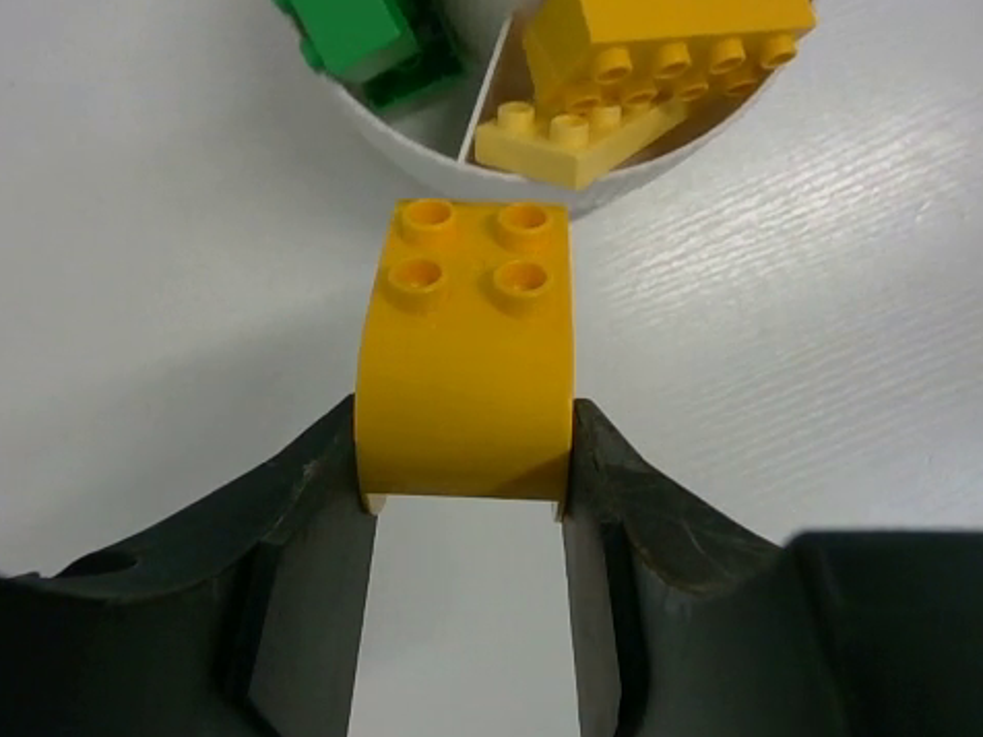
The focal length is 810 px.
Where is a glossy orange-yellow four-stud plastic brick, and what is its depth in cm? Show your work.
Location: (465, 345)
Edge pixels: (360, 355), (573, 355)
Apparent span = 573 − 360 = 213 px
Real span ≈ 3.2 cm
Distance = focal length × real span / apparent span = 810 × 3.2 / 213 = 12.2 cm
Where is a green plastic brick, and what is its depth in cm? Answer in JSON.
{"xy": [350, 3], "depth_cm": 18.9}
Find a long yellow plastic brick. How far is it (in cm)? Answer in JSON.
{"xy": [670, 21], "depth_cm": 17.9}
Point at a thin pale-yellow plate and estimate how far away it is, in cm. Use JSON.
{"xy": [556, 139], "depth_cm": 19.9}
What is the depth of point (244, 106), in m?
0.293
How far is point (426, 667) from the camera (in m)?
0.293
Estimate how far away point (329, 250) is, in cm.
29.4
